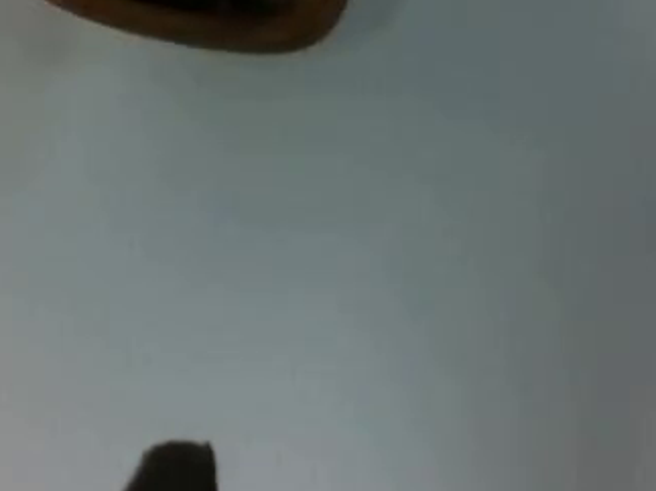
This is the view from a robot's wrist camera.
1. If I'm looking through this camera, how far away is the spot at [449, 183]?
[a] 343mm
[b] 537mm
a
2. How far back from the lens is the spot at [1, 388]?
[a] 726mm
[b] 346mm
b
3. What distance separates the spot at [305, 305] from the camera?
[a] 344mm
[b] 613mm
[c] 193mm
a
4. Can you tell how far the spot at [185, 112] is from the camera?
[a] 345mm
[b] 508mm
a
